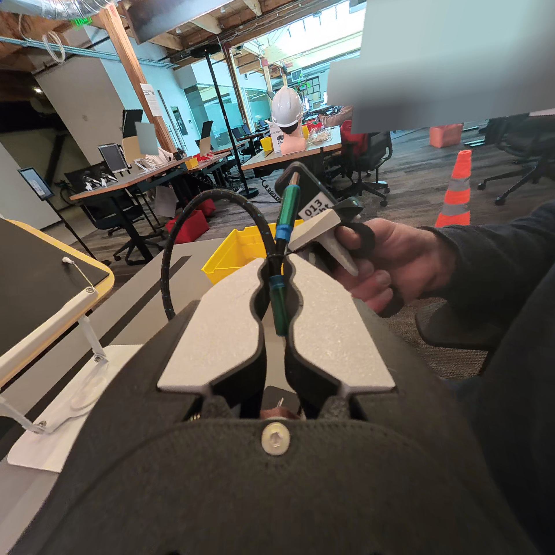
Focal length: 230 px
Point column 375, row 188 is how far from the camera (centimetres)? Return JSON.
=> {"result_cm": 280.2}
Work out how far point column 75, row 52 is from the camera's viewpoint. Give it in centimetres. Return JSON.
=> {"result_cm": 431.2}
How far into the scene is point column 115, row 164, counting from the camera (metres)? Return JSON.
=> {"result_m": 2.990}
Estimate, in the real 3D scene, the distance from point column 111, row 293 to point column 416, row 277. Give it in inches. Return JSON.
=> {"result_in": 108.3}
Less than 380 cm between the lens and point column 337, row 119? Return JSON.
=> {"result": true}
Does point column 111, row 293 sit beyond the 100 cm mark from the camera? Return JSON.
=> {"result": true}
